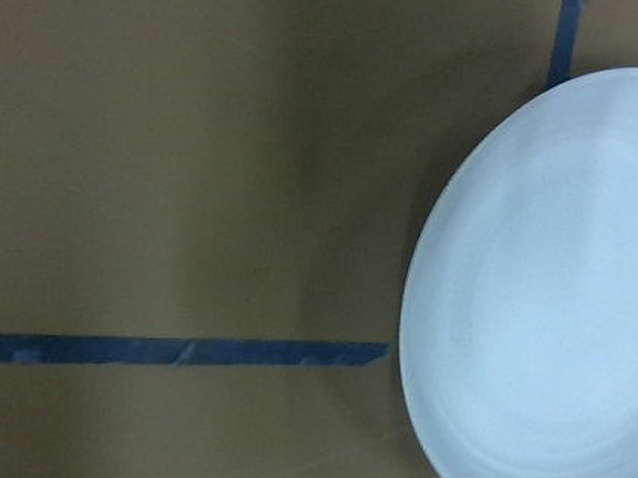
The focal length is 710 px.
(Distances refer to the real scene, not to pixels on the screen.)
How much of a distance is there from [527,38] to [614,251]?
0.329ft

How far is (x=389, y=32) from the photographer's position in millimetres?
265

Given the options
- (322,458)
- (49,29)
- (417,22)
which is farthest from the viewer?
(322,458)

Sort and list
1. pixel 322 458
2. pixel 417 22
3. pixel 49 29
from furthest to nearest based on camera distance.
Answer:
pixel 322 458 > pixel 417 22 > pixel 49 29

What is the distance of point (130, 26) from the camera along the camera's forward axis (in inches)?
9.44

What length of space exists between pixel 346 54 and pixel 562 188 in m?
0.105

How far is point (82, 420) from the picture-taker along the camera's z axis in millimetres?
264

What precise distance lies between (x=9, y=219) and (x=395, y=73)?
143 millimetres

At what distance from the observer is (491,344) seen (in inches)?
11.67

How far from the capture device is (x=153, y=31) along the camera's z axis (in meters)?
0.242

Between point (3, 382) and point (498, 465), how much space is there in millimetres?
202

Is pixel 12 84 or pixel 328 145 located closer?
pixel 12 84

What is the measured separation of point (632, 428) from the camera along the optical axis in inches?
12.83

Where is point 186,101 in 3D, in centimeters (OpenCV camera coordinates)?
(-4.5, -4.7, 25.0)

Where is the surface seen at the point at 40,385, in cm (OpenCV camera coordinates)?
(-9.8, 5.2, 25.8)

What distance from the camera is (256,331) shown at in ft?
0.907

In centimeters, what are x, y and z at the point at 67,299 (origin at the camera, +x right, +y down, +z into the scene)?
(-8.6, 2.1, 25.4)

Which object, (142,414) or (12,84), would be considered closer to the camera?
(12,84)

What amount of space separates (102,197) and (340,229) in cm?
8.6

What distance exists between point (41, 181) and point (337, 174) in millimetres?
102

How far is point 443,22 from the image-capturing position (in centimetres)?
26.9

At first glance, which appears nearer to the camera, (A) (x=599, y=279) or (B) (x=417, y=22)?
(B) (x=417, y=22)

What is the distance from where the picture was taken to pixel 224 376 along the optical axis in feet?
0.907
